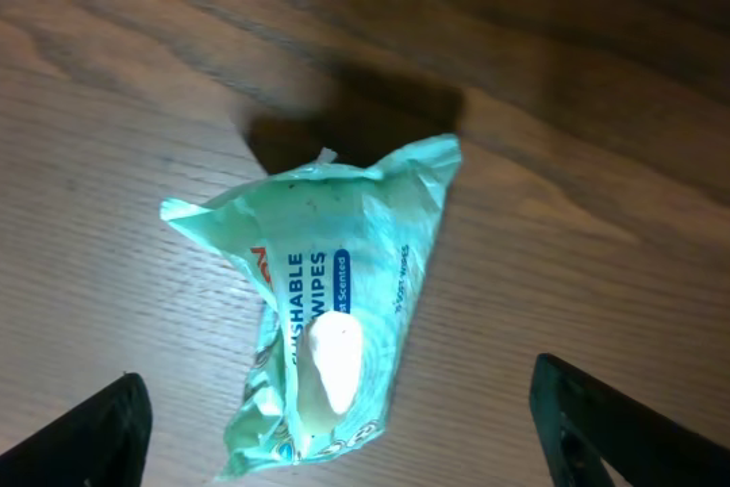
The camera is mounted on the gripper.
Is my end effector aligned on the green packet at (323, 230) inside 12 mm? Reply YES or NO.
NO
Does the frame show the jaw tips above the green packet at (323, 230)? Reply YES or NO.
NO
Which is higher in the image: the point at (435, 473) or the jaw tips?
the jaw tips
